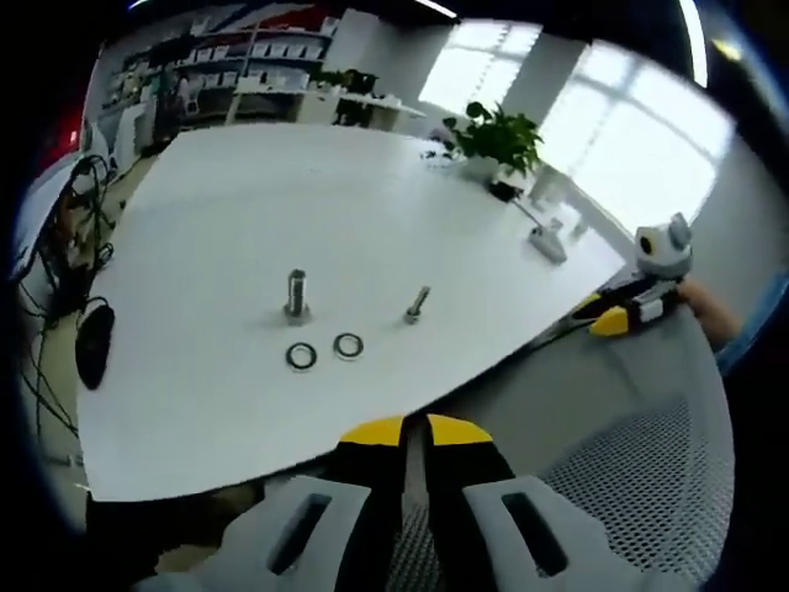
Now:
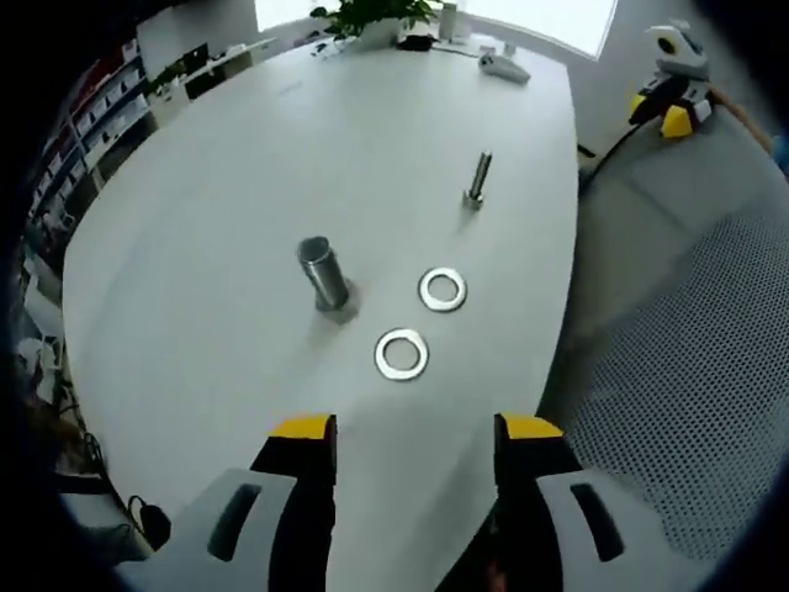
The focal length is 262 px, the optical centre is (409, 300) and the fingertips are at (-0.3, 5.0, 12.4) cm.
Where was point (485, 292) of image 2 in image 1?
[372, 364]
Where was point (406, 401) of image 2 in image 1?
[283, 379]
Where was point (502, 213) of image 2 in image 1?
[426, 335]
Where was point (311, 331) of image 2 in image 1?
[270, 317]
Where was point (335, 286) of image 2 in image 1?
[296, 300]
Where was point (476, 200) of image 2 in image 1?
[412, 317]
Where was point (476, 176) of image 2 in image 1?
[416, 300]
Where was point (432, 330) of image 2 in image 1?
[327, 358]
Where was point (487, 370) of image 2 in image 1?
[337, 399]
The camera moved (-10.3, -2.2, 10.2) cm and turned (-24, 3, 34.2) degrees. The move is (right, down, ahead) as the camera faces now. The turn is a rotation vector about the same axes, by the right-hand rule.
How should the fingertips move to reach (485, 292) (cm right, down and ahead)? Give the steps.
Same point in image 1: (372, 364)
Lens distortion: small
With the camera's turn undone = (372, 364) rotated by (24, -3, -34.2) degrees = (370, 273)
Disparity in x = 370 - 485 = -115 px
Pixels from centre = 370 - 409 = -39 px
Depth = (focal length * move right - pixels from centre * move ahead) / disparity = (262 * (-10.3) - (-39) * 10.2) / (-115) = (-2698.6 - (-397.8)) / (-115) = -2300.8 / (-115) = 20.0 cm
Right of the camera = (x - centre x) * depth / focal length = (485 - 409) * 20.0 / 262 = 5.8 cm
Down from the camera = (y - centre y) * depth / focal length = (292 - 300) * 20.0 / 262 = -0.6 cm
Offset = (right, down, depth) - fingertips = (5.8, -0.6, 20.0) - (-0.3, 5.0, 12.4) = (6.1, -5.6, 7.6) cm
If I closed now, would that point be between the fingertips? no
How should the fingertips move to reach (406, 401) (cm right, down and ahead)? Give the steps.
Same point in image 1: (283, 379)
Lens distortion: too large to triangulate
Depth ≈ 16.2 cm
Right of the camera ≈ -0.2 cm
Down from the camera ≈ 6.6 cm
Offset = (right, down, depth) - fingertips = (-0.2, 6.6, 16.2) - (-0.3, 5.0, 12.4) = (0.1, 1.6, 3.8) cm
If I closed now, would that point be between the fingertips? no
